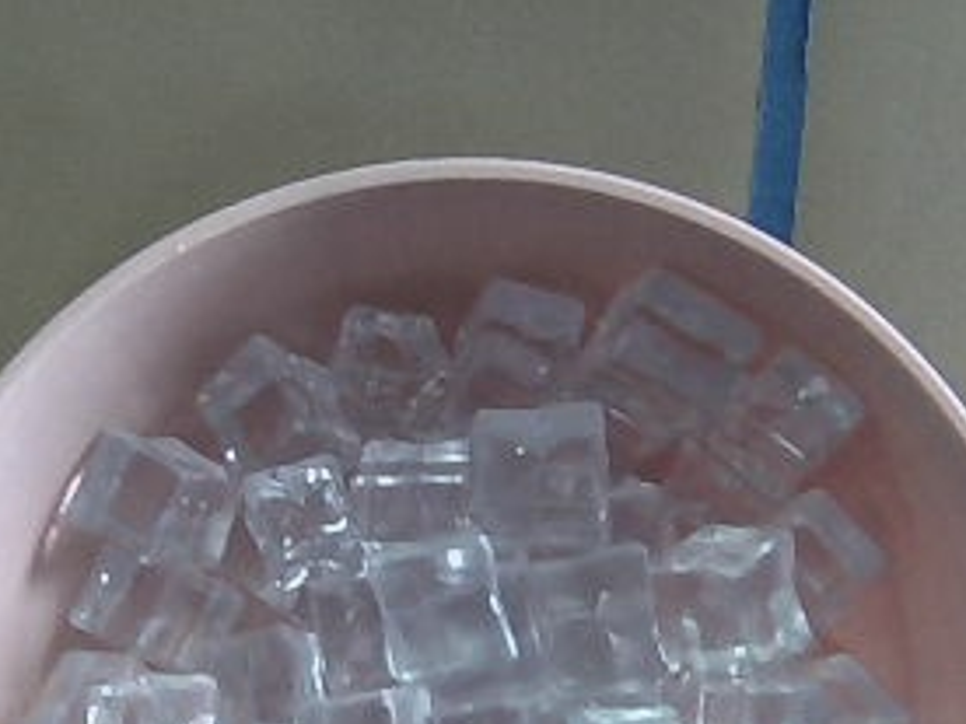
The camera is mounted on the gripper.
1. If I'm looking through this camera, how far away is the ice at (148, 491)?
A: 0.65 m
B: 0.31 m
B
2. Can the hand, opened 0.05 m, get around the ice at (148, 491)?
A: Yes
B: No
A
